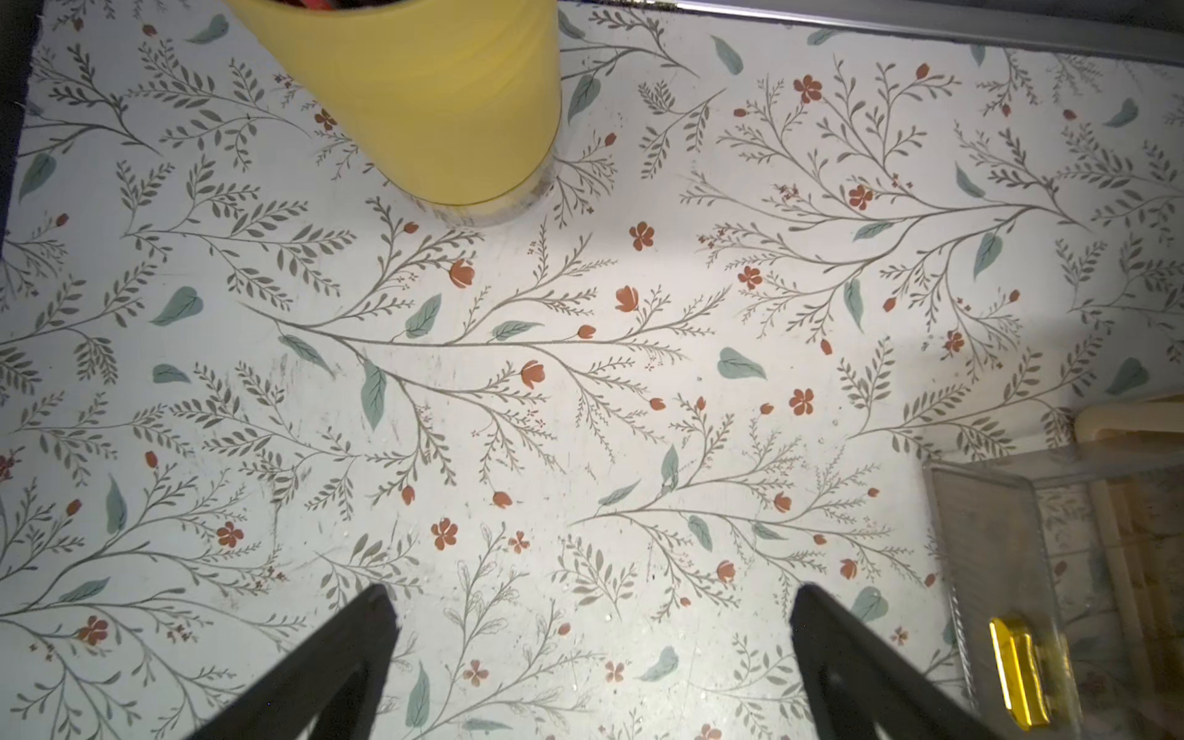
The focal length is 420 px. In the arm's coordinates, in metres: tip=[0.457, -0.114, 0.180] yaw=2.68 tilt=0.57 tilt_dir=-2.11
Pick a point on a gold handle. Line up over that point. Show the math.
Gold handle: pixel (1013, 643)
Spot straight below the gripper: (578, 485)
Error right in the image ≈ 0.213 m
Error up in the image ≈ -0.065 m
Image right, in the arm's axes = (cos(yaw), sin(yaw)) = (cos(2.68), sin(2.68)) = (-0.895, 0.445)
Image up, in the arm's axes = (-sin(yaw), cos(yaw)) = (-0.445, -0.895)
Move = error right * image right + error up * image up = 0.213 * (-0.895, 0.445) + (-0.065) * (-0.445, -0.895) = (-0.162, 0.153) m
Target = tip + move = (0.457, -0.114) + (-0.162, 0.153) = (0.295, 0.039) m
Distance to move = sqrt((-0.162)^2 + 0.153^2) = 0.223 m
Lined up to begin with (within 0.02 m)? 0.223 >= 0.02, so no
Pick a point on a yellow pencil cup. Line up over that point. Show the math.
Yellow pencil cup: pixel (433, 78)
Spot straight below the gripper: (578, 485)
Error right in the image ≈ -0.049 m
Error up in the image ≈ 0.140 m
Image right, in the arm's axes = (cos(yaw), sin(yaw)) = (cos(2.68), sin(2.68)) = (-0.895, 0.445)
Image up, in the arm's axes = (-sin(yaw), cos(yaw)) = (-0.445, -0.895)
Move = error right * image right + error up * image up = -0.049 * (-0.895, 0.445) + 0.140 * (-0.445, -0.895) = (-0.018, -0.147) m
Target = tip + move = (0.457, -0.114) + (-0.018, -0.147) = (0.439, -0.261) m
Distance to move = sqrt((-0.018)^2 + (-0.147)^2) = 0.148 m
Lined up to begin with (within 0.02 m)? 0.148 >= 0.02, so no
